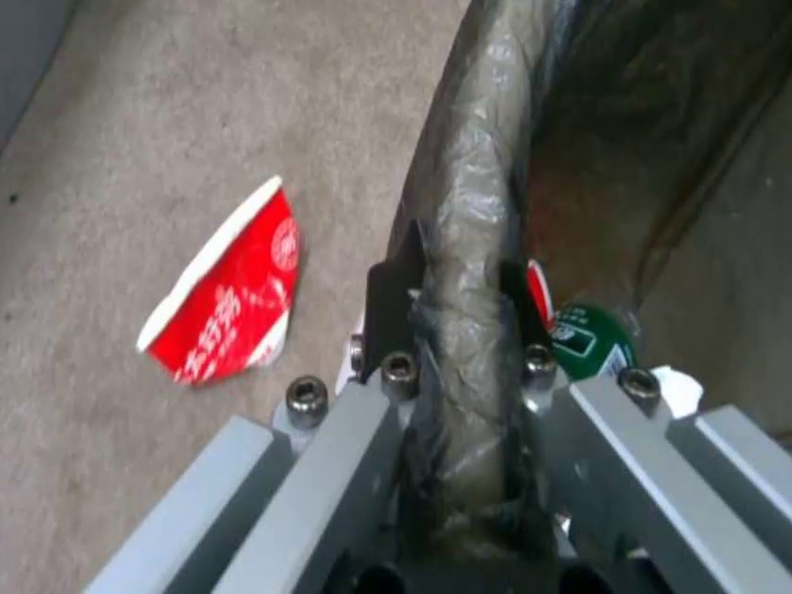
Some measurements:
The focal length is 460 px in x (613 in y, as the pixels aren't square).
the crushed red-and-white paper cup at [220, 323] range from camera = 42.1 centimeters
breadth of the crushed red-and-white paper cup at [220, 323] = 10.0 centimeters
